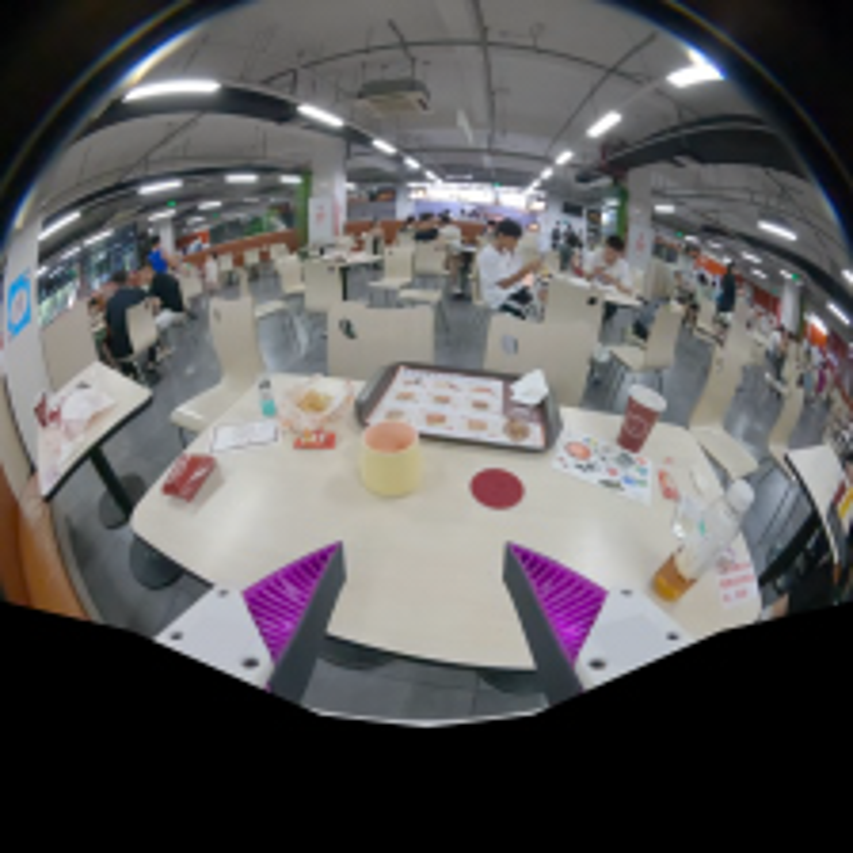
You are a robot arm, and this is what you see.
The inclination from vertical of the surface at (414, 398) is 88 deg.
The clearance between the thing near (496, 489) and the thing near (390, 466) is 8.4 cm.
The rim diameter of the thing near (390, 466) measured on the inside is 7.8 cm.
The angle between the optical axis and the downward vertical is 54 deg.
